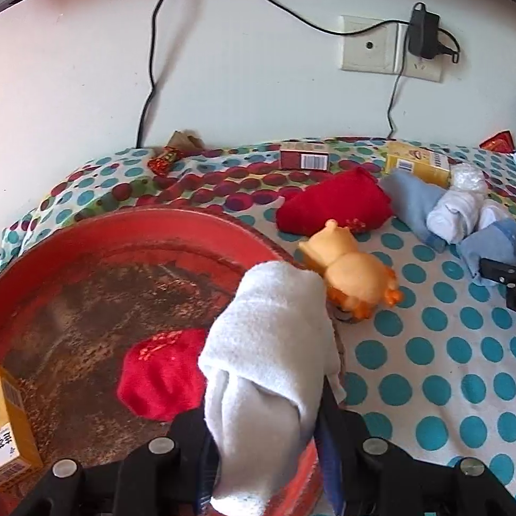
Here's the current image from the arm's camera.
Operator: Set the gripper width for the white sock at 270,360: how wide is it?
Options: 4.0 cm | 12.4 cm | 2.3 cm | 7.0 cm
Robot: 4.0 cm
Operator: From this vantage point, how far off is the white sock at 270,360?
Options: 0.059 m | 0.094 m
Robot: 0.094 m
